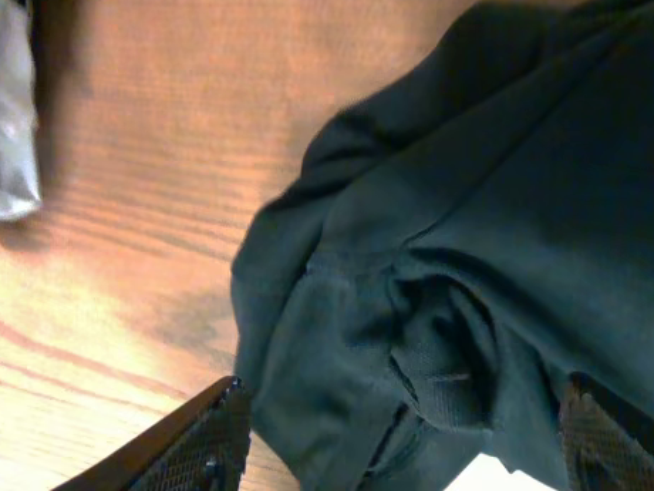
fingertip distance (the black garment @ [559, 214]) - 4.2 inches
